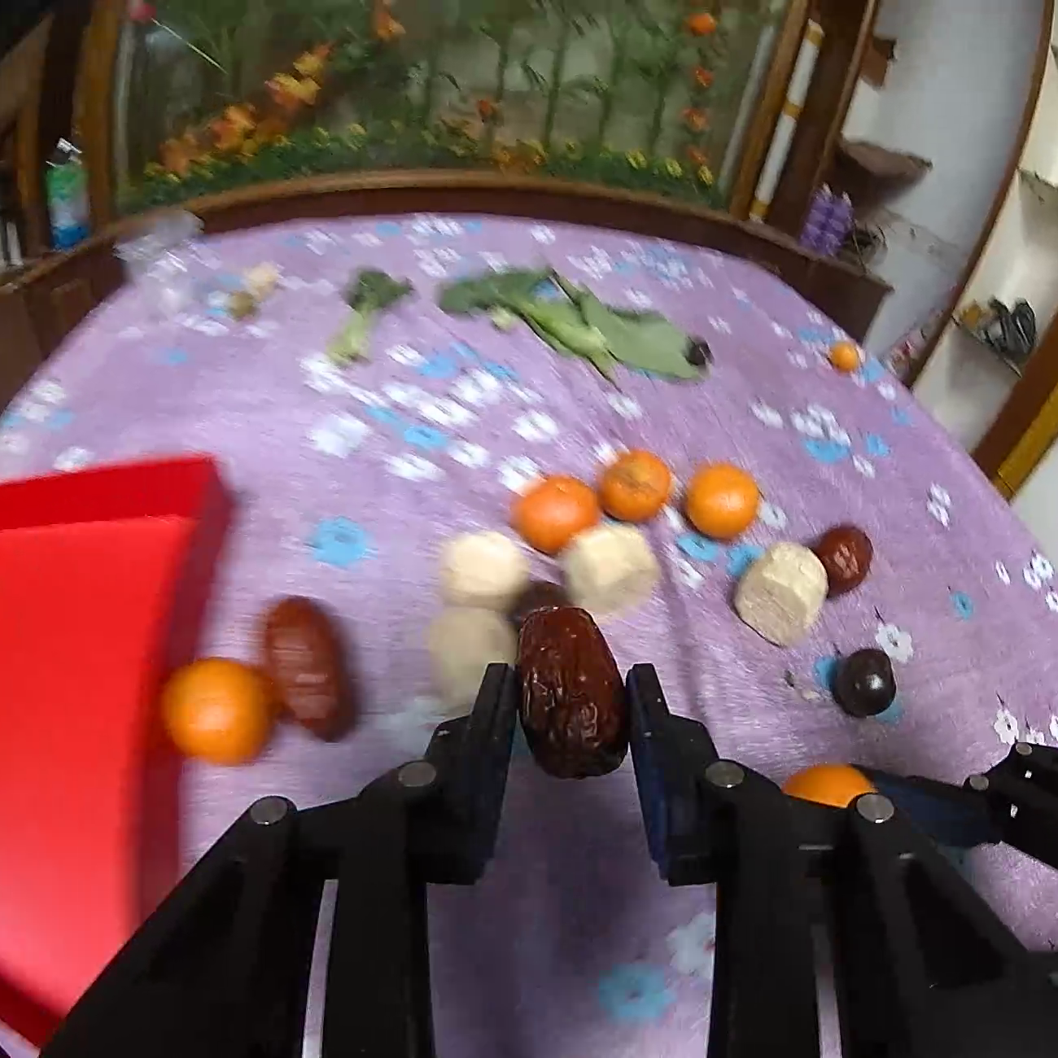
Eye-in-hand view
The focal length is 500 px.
How wide is the wrinkled dark red date seen at (x=571, y=707) where the fingers would close on it?
~25 millimeters.
depth of the wrinkled dark red date seen at (x=571, y=707)
~107 millimeters.
